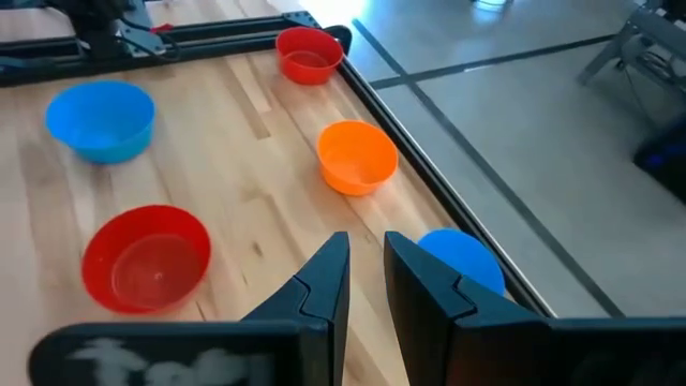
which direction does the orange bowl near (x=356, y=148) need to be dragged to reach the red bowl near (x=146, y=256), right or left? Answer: Left
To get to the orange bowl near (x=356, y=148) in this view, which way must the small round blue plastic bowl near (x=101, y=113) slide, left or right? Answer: Right
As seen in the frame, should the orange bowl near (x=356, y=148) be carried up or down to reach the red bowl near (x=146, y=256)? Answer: Down
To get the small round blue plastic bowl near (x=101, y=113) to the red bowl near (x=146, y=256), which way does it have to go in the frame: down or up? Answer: Down
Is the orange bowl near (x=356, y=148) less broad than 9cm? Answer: No
